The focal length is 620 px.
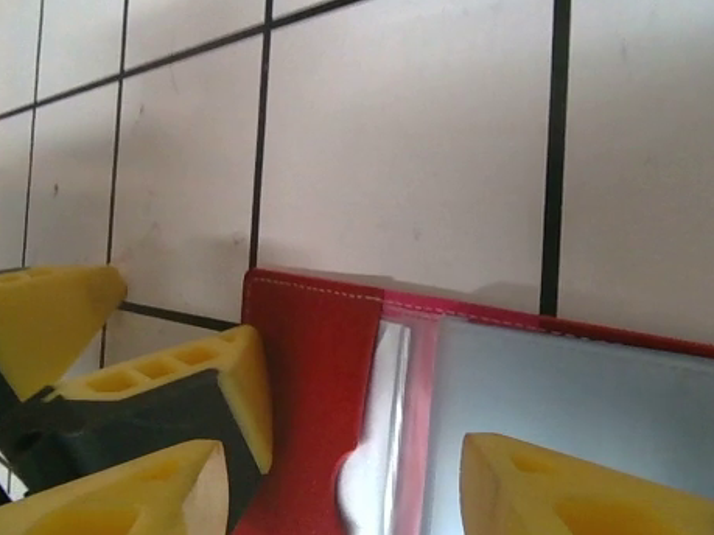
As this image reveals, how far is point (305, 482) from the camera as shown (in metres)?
0.174

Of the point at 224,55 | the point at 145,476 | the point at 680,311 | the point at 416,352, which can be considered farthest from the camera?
the point at 224,55

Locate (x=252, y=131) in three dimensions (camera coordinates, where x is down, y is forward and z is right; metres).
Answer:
(-0.045, 0.201, -0.035)

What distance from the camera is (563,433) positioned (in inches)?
5.02

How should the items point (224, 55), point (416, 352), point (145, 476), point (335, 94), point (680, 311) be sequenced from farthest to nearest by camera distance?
point (224, 55)
point (335, 94)
point (416, 352)
point (680, 311)
point (145, 476)

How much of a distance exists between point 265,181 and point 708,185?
0.411 feet

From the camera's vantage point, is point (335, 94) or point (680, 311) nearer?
point (680, 311)

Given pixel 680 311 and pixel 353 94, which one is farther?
pixel 353 94

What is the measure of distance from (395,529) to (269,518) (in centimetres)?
4.7

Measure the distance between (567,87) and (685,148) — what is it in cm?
2.8

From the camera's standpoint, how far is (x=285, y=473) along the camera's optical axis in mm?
180

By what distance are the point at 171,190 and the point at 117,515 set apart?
0.178 meters

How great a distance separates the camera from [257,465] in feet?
0.533

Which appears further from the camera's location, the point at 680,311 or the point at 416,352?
the point at 416,352

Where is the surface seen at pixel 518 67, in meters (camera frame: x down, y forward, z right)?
(-0.045, 0.139, 0.036)

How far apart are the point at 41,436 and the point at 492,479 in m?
0.099

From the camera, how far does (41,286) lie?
0.228 metres

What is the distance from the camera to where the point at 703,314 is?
11.4 cm

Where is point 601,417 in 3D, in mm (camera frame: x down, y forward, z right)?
(29, 123, 47)

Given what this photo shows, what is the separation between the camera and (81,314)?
0.241 metres

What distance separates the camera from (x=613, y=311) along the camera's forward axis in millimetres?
124

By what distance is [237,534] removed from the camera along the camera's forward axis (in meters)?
0.193

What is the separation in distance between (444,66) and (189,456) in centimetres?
11.2
